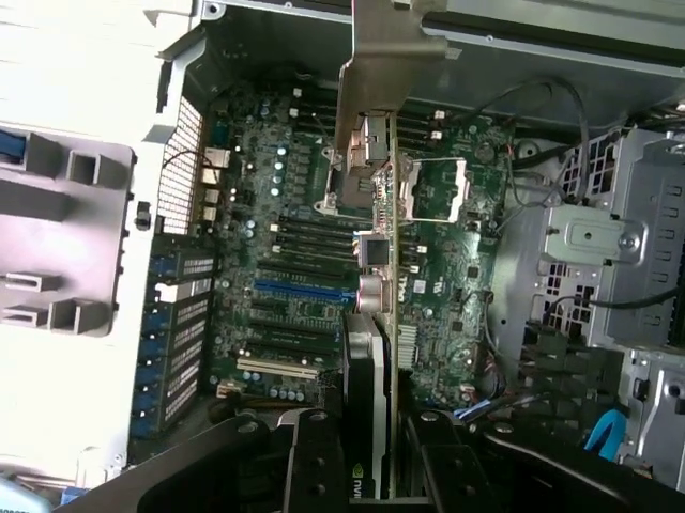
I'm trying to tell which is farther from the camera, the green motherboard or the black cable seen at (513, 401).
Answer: green motherboard
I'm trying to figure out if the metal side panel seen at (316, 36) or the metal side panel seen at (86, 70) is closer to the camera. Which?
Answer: metal side panel seen at (316, 36)
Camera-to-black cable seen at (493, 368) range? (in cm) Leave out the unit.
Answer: 44.1
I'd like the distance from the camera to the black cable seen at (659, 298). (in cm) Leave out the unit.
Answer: 36.1
